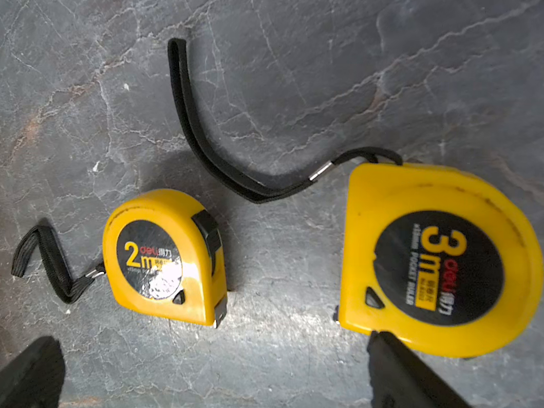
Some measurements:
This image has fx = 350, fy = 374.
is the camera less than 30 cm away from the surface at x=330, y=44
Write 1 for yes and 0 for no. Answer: 1
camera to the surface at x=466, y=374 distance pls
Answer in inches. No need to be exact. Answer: ~6 in
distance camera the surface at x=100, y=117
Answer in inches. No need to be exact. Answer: ~7 in
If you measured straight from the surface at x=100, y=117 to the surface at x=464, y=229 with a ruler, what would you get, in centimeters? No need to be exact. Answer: ~17 cm
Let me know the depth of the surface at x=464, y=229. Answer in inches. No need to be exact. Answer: ~5 in
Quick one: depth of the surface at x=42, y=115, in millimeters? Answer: ~187 mm
